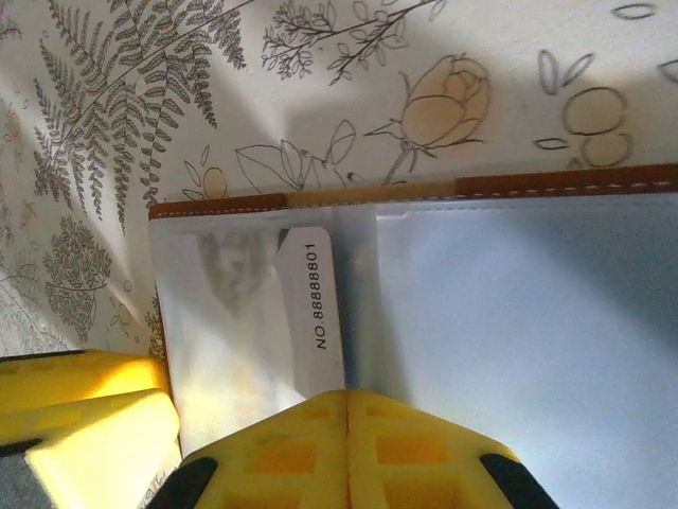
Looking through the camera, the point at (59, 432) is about 101 mm away.
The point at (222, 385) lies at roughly 120 mm from the camera.
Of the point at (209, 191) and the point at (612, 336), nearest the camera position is the point at (612, 336).
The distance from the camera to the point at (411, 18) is 83 mm.
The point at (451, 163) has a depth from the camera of 82 mm.
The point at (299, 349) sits 101 mm from the camera.
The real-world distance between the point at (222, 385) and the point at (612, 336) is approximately 98 mm.
